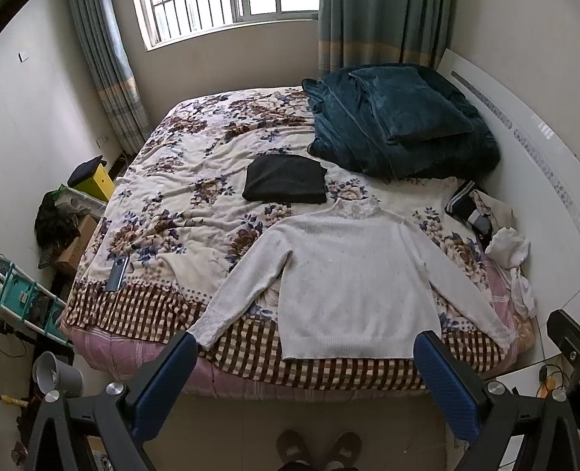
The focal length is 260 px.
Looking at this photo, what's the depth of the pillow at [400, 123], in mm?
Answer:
Around 927 mm.
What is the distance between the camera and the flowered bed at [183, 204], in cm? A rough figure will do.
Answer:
Around 98 cm.
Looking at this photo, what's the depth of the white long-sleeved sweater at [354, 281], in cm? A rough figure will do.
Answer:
Around 74 cm.
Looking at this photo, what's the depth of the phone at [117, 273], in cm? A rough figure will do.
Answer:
Around 80 cm.
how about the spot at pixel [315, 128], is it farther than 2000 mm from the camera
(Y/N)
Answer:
N.
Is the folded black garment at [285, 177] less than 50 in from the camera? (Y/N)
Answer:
Y.
